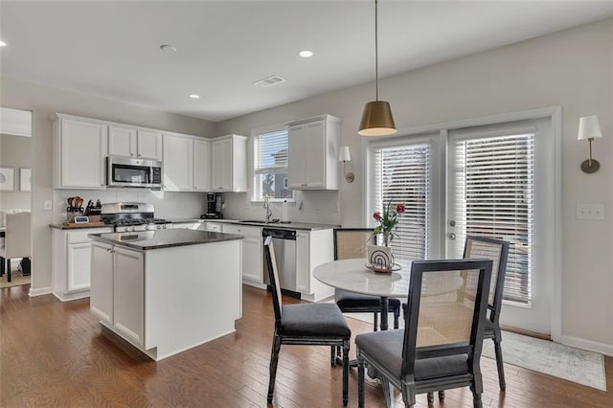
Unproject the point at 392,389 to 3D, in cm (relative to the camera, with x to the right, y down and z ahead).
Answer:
(56, 120, 214)

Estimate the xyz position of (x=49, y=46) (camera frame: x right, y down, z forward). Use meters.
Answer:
(-2.52, -1.55, 3.23)

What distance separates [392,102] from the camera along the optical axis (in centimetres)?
396

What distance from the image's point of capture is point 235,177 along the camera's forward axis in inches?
221

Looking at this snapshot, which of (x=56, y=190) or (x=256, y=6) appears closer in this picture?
(x=256, y=6)

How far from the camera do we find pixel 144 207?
525 cm

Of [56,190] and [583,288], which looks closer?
[583,288]

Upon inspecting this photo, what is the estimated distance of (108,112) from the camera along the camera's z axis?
4.92 m

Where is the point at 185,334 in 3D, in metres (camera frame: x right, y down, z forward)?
(-1.01, 1.09, 2.74)

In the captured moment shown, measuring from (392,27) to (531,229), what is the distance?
7.33ft

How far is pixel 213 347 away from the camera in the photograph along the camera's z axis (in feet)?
9.18

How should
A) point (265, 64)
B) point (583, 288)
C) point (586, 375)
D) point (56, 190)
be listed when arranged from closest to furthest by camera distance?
1. point (586, 375)
2. point (583, 288)
3. point (265, 64)
4. point (56, 190)

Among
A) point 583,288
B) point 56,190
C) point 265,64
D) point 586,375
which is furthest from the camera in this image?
point 56,190

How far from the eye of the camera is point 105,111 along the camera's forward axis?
4887 millimetres

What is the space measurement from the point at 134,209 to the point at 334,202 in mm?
3106

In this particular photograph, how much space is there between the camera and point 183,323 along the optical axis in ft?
8.93

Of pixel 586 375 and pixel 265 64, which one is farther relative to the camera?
pixel 265 64

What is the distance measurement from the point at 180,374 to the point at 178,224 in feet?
11.0

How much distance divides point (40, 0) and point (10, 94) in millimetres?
2295

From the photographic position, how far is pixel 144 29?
290 cm

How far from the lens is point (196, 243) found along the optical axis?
2.74 metres

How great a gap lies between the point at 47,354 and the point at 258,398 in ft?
6.08

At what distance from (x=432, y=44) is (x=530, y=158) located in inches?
55.6
